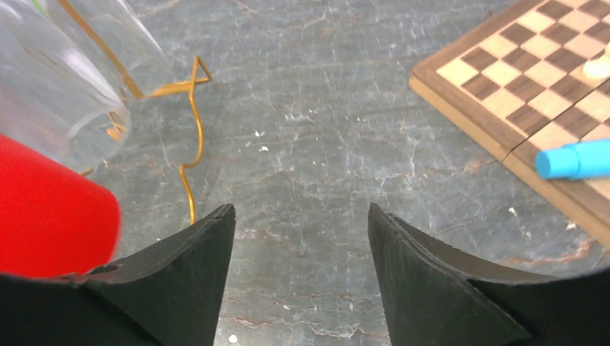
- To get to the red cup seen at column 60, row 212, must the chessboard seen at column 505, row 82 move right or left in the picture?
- left
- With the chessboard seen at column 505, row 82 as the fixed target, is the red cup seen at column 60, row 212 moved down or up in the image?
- up
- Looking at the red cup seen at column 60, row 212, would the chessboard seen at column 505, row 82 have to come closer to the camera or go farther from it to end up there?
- closer
